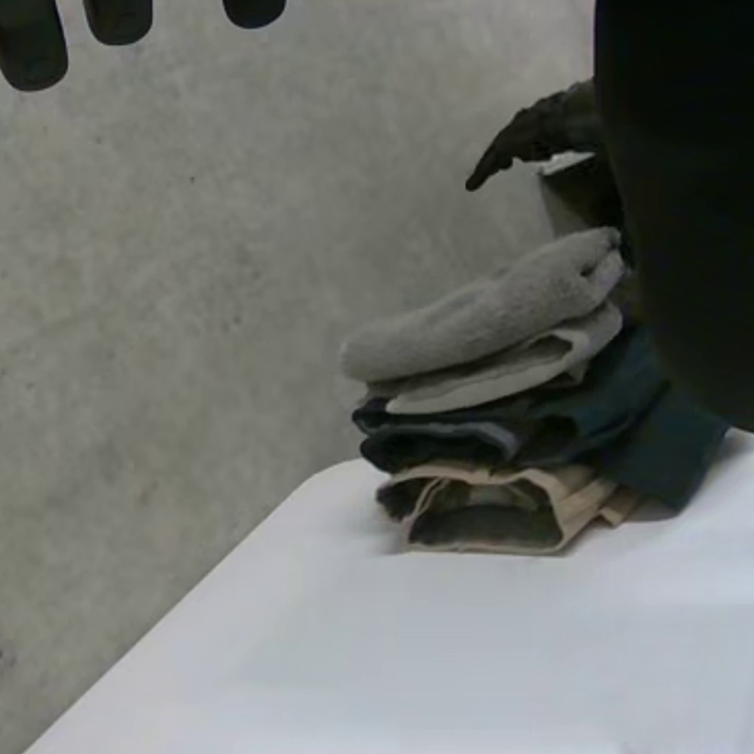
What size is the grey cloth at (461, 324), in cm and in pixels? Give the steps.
Real size ≈ 22.0 cm
Edge pixels: (347, 374), (619, 256)
Size in pixels = √((619 − 347)² + (374 − 256)²) = 296 px
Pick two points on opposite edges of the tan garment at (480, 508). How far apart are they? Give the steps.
Real size ≈ 18.1 cm
Edge pixels: (383, 507), (631, 511)
Size in pixels = √((631 − 383)² + (511 − 507)²) = 248 px
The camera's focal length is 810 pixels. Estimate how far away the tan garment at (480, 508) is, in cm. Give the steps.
Distance from the camera = focal length × real size ÷ size in pixels = 810 × 18.1 ÷ 248 = 59.1 cm
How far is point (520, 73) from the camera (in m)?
1.787
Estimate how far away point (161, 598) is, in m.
0.800
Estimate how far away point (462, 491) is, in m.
0.615
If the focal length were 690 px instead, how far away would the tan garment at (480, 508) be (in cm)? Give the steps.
Distance from the camera = focal length × real size ÷ size in pixels = 690 × 18.1 ÷ 248 = 50.4 cm
